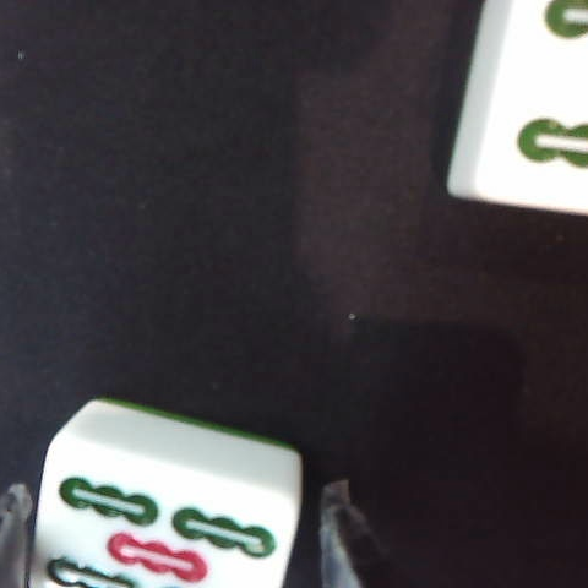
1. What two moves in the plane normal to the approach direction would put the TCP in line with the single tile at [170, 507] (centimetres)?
0.1 centimetres to the right and 0.4 centimetres up
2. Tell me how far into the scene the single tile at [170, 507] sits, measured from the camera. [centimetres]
9.2 centimetres
